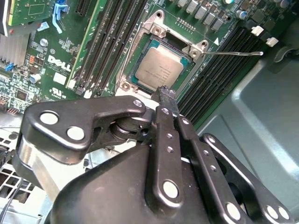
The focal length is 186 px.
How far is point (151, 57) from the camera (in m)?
0.194
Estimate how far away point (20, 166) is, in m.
0.077
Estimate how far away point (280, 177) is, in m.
0.133
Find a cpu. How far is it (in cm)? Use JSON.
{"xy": [158, 69], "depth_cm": 20.1}
